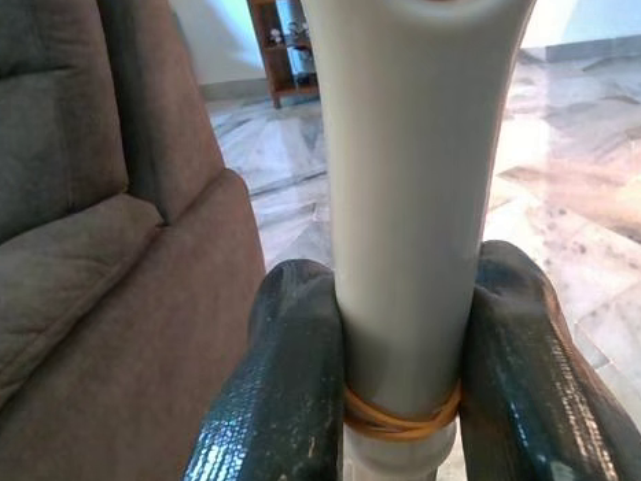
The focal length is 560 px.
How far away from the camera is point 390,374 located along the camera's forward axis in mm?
83

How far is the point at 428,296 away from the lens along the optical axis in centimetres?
7.4

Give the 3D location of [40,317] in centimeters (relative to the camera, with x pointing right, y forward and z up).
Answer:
(-28.8, 59.6, -8.0)

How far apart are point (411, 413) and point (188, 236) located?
2.480 ft

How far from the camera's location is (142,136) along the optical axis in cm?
80.2

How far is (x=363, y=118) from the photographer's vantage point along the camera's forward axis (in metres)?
0.07

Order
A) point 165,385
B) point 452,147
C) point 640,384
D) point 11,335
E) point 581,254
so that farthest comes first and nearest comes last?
point 581,254, point 640,384, point 165,385, point 11,335, point 452,147

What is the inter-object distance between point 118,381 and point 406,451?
2.037ft

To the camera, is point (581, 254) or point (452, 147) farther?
point (581, 254)

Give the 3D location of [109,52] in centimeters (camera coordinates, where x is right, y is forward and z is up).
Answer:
(-28.2, 77.8, 25.3)

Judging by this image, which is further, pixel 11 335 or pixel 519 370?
pixel 11 335

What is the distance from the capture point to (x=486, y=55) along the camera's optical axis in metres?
0.06

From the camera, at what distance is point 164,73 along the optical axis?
81.5cm

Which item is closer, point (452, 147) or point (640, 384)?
point (452, 147)

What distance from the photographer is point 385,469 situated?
0.310ft

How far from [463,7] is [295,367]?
0.150ft

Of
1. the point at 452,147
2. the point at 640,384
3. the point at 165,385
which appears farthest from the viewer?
the point at 640,384

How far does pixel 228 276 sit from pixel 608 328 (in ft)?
2.34

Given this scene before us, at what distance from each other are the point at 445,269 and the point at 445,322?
0.40 inches

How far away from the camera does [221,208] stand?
0.88 meters

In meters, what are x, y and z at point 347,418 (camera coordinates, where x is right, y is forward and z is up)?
(0.004, 0.088, -0.028)

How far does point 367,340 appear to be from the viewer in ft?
0.26
